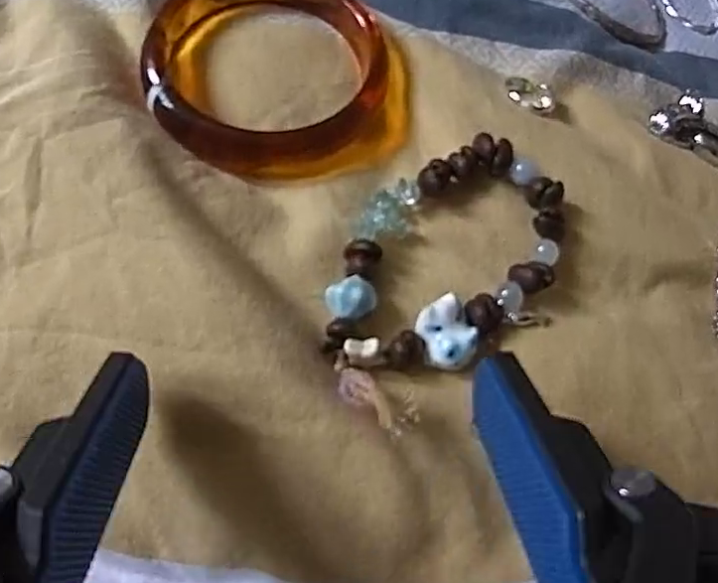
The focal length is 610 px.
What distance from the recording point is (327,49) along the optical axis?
180 mm

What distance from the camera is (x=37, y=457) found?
0.263 ft

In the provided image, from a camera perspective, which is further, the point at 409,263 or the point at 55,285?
the point at 409,263

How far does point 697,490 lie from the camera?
0.152 m

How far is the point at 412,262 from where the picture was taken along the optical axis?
0.158m

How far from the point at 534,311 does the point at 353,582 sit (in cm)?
8.3

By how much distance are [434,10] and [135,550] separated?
0.626 feet

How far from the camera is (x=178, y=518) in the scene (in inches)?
4.86

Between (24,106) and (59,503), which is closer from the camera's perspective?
(59,503)

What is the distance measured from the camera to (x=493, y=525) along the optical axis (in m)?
0.138

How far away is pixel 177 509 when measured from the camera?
124 mm

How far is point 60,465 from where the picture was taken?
0.079 m

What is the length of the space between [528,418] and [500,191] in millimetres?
88

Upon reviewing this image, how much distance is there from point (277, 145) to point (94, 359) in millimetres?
74

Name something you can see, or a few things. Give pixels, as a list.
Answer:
- amber bangle (268,74)

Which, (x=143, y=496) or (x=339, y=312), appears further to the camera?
(x=339, y=312)

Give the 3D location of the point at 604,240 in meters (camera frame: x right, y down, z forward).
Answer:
(0.074, -0.013, 0.173)

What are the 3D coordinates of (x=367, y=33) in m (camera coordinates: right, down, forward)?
(0.004, -0.080, 0.178)
